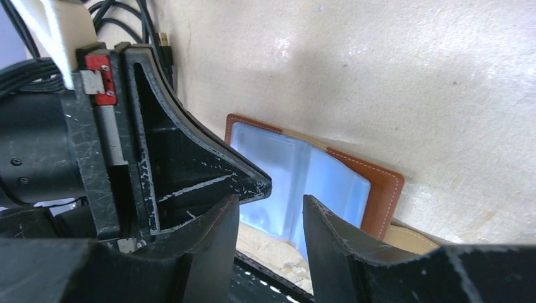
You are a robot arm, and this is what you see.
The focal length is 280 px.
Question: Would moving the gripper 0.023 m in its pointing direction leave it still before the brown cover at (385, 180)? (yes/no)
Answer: yes

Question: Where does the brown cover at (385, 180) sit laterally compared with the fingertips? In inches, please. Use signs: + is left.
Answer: -3.2

